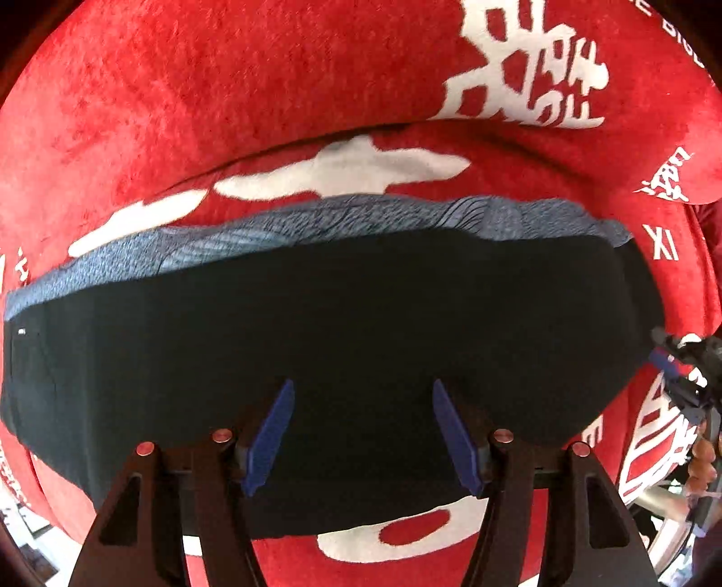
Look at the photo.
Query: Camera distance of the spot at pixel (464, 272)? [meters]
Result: 0.153 meters
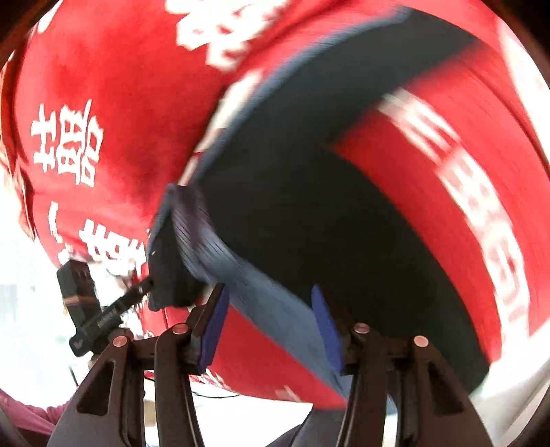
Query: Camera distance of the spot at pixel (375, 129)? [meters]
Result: 0.137 meters
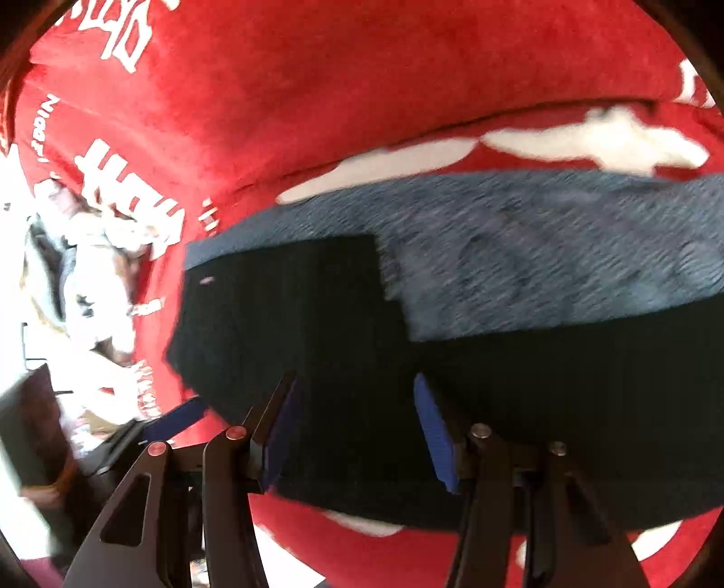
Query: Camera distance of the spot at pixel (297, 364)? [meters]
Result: 0.182 meters
